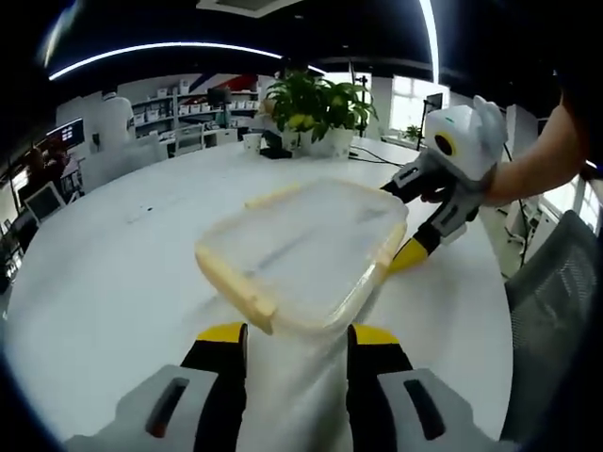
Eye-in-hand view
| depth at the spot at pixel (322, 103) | 21 inches |
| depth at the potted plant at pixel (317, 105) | 22 inches |
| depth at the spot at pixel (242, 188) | 15 inches |
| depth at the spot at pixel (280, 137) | 29 inches |
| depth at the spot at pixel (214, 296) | 7 inches |
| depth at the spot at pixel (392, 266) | 7 inches |
